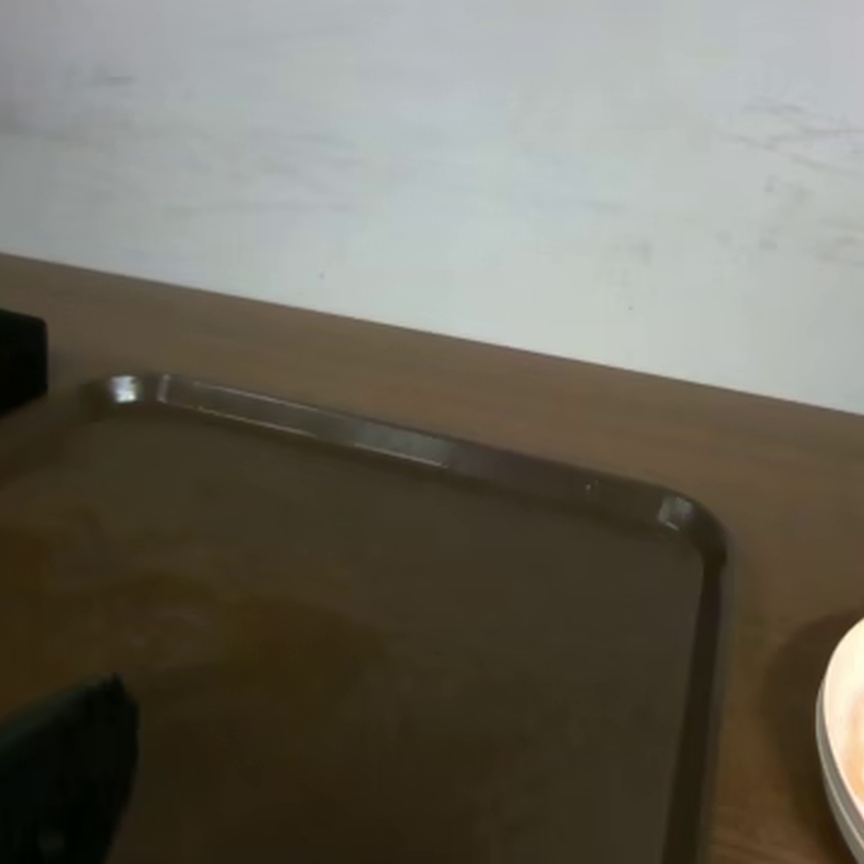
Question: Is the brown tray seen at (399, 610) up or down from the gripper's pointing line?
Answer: Down

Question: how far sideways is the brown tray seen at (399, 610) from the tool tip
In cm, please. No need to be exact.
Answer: 5 centimeters left

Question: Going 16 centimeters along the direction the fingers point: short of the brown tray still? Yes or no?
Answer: Yes

